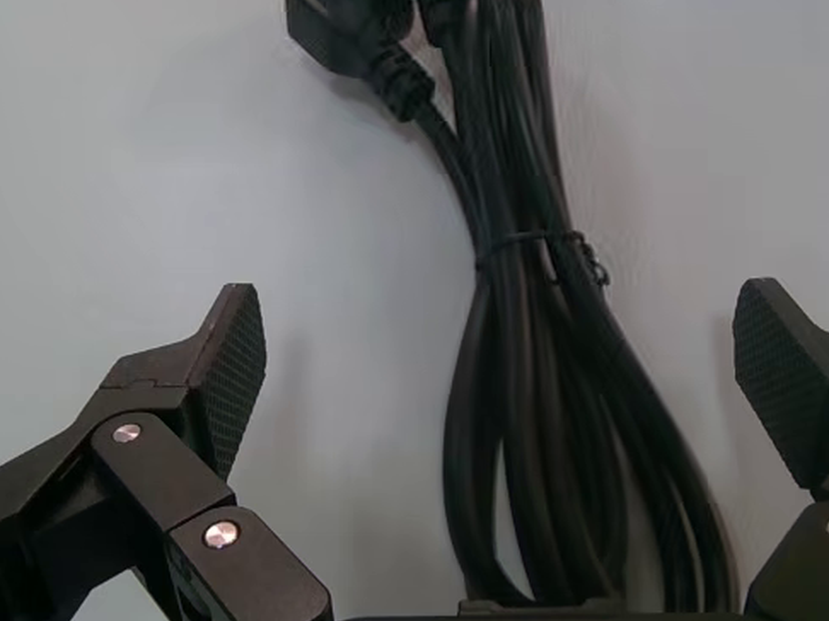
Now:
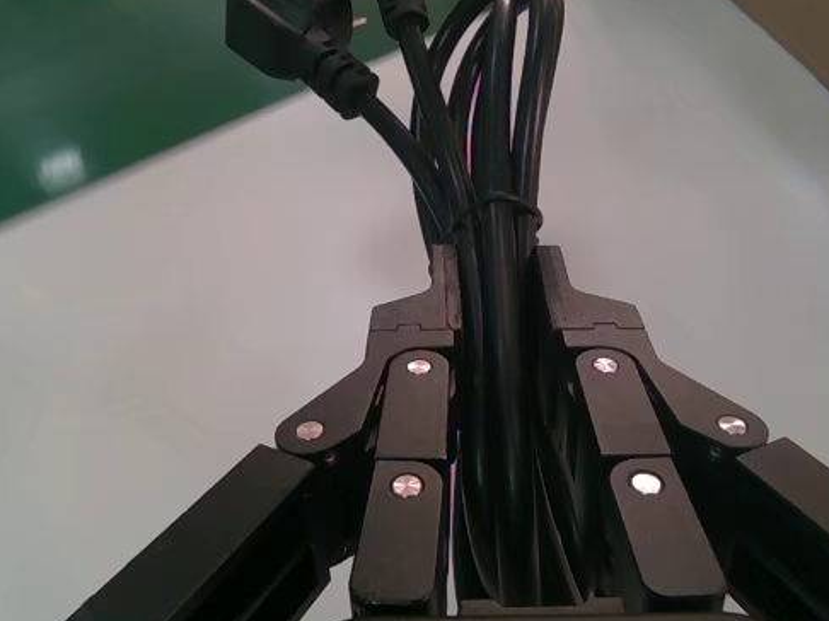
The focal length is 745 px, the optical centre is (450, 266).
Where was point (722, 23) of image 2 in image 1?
out of view
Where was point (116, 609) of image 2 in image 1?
on the gripper
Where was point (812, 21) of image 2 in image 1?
out of view
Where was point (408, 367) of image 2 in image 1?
on the gripper
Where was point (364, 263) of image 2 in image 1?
out of view
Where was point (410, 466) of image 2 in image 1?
on the gripper
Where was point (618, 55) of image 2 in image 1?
out of view
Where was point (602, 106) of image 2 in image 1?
out of view
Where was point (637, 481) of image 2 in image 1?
on the gripper
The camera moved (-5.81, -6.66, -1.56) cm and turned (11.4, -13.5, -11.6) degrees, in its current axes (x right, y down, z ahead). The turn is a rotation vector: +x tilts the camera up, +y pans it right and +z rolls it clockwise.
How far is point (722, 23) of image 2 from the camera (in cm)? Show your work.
In image 1: out of view, so can't triangulate
Depth: about 39.7 cm
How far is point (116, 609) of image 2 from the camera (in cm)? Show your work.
In image 1: it moves with the camera, so can't triangulate
Depth: about 7.8 cm
